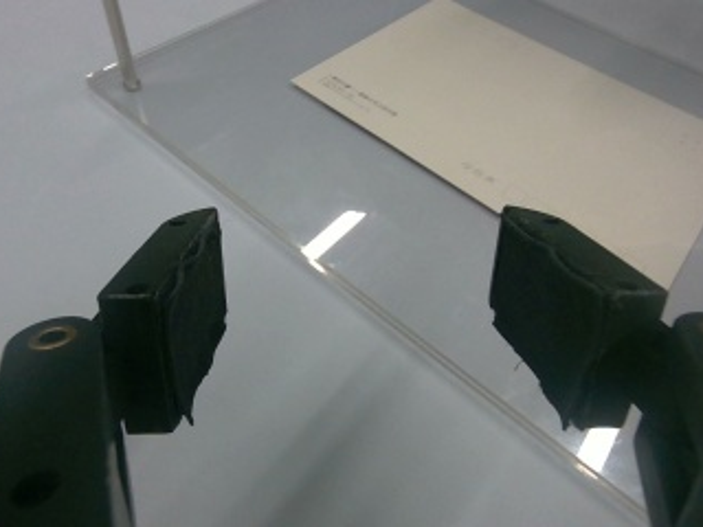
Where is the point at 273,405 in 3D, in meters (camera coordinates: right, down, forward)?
(-0.023, 0.042, 0.141)

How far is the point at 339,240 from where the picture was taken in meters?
0.180

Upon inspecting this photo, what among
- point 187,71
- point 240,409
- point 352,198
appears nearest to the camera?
point 240,409

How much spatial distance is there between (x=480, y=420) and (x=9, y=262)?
16.3cm

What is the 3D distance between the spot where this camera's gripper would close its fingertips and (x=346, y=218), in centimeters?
8.0

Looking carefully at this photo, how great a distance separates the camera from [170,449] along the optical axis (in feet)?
0.425

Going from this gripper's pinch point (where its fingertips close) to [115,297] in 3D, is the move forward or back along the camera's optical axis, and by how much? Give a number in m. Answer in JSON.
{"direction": "back", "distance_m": 0.038}

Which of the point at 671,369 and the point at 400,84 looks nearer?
the point at 671,369

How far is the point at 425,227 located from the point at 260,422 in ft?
0.315

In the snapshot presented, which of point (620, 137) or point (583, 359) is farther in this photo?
point (620, 137)

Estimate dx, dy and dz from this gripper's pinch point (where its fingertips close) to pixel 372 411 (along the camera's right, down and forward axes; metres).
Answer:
(0.006, 0.049, 0.035)

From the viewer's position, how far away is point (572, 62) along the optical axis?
27.3cm

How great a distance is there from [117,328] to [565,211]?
0.183m

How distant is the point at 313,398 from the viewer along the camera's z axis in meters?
0.143

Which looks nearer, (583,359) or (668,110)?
(583,359)

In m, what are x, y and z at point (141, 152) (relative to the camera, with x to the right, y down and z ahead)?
(-0.088, -0.046, 0.195)

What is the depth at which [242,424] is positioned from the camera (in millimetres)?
136

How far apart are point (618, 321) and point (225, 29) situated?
25.2cm

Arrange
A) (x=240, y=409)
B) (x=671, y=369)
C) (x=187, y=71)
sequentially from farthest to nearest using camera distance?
1. (x=187, y=71)
2. (x=240, y=409)
3. (x=671, y=369)

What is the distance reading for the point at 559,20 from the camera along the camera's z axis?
0.991 ft

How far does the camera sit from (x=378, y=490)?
5.13 inches

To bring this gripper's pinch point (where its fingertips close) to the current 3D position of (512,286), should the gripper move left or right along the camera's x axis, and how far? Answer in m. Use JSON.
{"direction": "right", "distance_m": 0.033}

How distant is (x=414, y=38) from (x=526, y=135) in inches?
3.59

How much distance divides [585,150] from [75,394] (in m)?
0.232

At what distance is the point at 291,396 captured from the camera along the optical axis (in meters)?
0.143

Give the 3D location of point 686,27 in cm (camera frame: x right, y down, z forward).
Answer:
(21.6, -15.3, 31.6)

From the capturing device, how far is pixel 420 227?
188 millimetres
